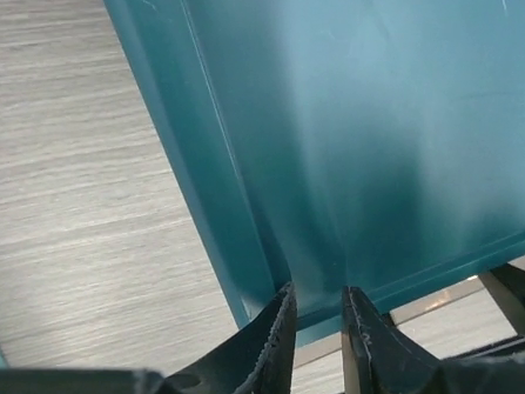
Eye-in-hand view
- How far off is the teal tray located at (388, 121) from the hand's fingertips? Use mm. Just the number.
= 76
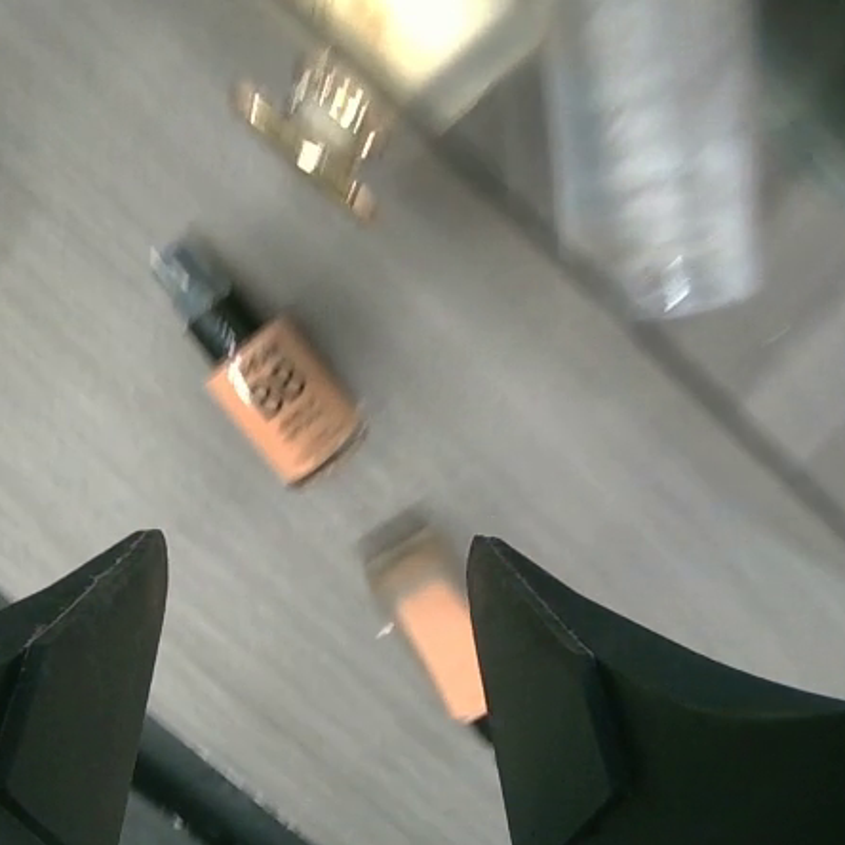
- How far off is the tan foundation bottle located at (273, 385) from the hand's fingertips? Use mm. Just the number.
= 110
